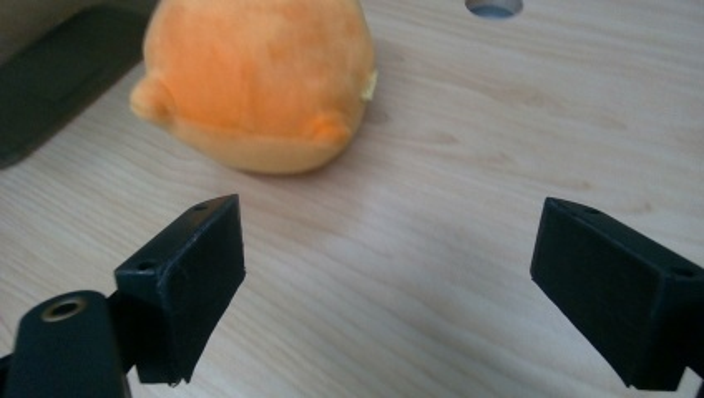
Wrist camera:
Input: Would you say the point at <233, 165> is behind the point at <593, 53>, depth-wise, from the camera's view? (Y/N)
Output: N.
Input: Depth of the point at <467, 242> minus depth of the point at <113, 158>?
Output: -5.7 centimetres.
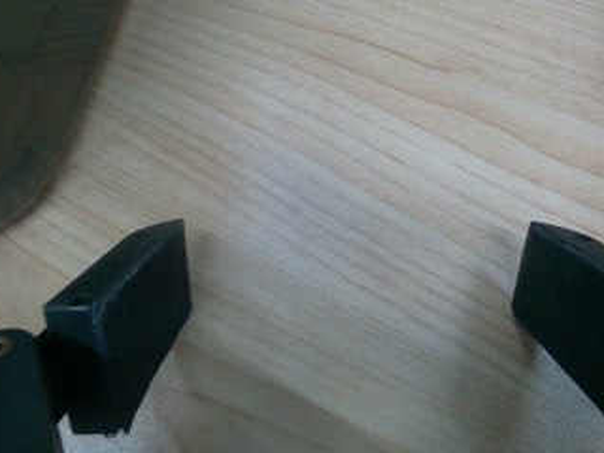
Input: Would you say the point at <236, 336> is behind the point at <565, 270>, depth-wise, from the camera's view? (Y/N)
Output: Y.
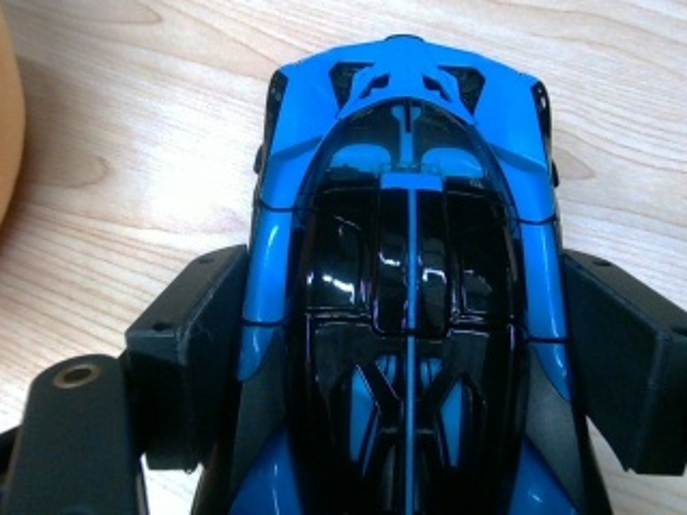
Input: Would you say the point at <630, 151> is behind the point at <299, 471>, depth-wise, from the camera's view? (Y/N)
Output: Y.
